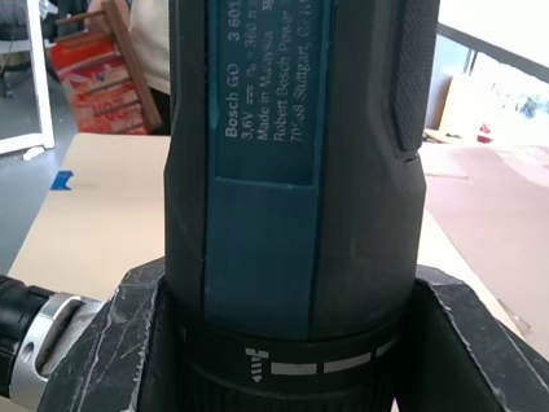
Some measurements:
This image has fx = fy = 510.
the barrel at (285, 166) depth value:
63 millimetres
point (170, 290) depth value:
76 millimetres
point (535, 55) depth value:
1075 millimetres
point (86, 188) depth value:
517 millimetres
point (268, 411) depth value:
73 millimetres
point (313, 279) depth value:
66 millimetres
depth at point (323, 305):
67 millimetres
